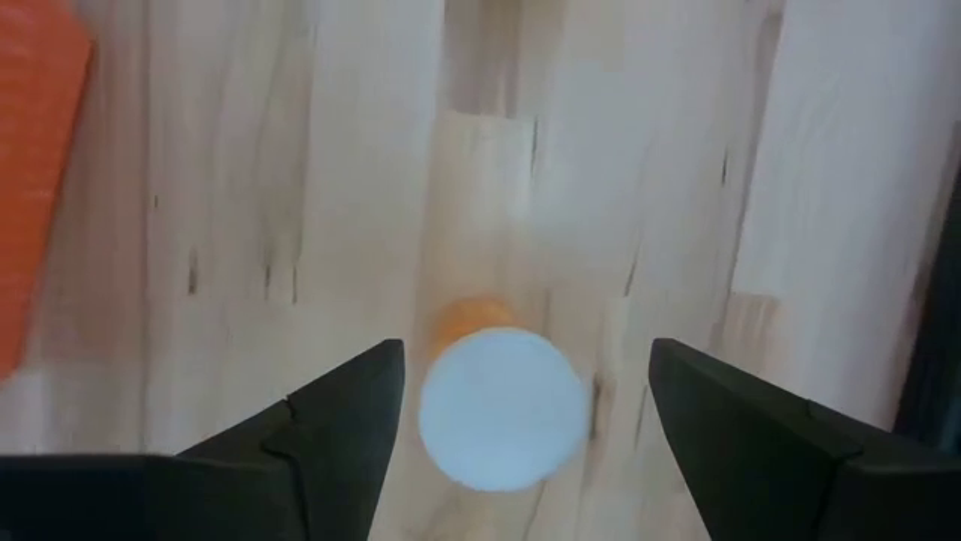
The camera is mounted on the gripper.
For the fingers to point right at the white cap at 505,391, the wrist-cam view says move down.
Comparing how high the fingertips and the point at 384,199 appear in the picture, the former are lower.
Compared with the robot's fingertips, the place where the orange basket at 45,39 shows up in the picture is higher.
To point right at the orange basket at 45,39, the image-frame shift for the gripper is up.
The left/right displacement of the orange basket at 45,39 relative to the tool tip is 13 centimetres left.
